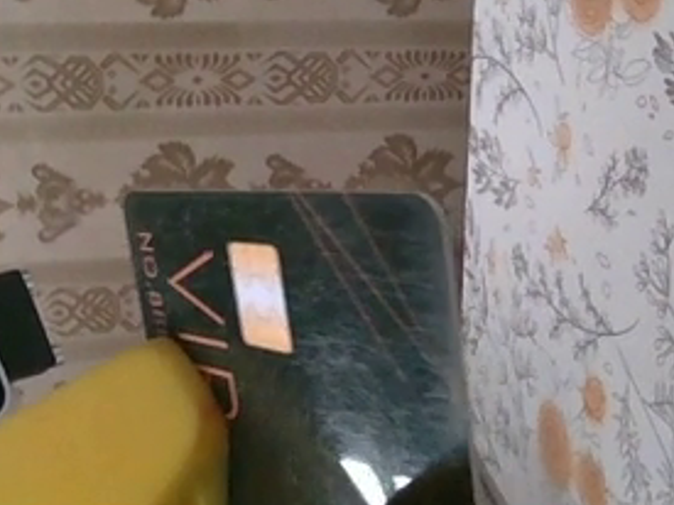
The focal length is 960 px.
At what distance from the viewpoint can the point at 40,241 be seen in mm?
583

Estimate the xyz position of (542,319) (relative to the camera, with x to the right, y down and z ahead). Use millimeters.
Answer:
(93, 30, 429)

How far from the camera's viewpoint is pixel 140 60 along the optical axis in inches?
21.79

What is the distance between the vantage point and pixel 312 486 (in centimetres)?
10.6

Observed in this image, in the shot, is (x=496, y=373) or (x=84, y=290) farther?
(x=84, y=290)

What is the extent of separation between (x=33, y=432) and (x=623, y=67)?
0.891 ft

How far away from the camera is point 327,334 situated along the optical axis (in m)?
0.098

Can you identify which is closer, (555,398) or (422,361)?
(422,361)

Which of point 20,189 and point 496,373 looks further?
point 20,189

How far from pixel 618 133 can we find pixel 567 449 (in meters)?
0.148

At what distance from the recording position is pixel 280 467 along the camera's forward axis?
0.110 meters

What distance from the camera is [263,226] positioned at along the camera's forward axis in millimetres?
102

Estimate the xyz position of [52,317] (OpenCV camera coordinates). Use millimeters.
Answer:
(-172, 39, 602)

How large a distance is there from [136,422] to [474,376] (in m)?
0.443

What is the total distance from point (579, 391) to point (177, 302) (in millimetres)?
307

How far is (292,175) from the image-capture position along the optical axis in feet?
1.946

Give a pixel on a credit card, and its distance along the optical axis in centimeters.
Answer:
(322,317), 9.8 centimeters

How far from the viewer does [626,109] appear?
333 mm
